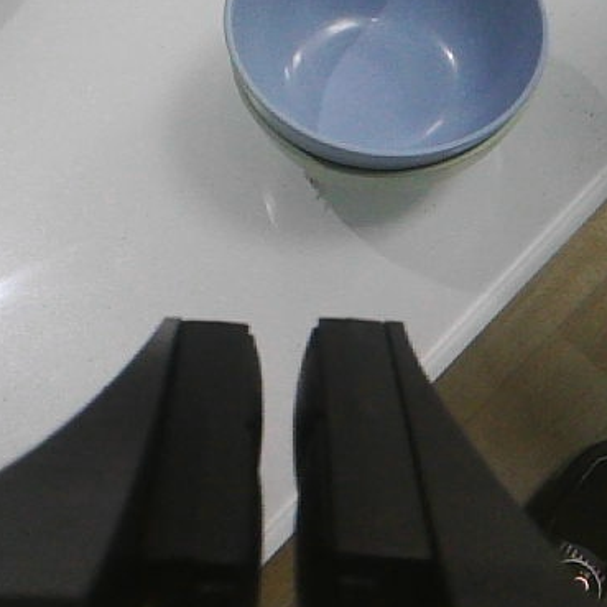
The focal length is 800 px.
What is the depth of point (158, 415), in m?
0.088
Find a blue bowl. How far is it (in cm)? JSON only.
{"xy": [387, 23], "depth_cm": 39.5}
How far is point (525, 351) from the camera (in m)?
1.116
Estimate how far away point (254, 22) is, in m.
0.356
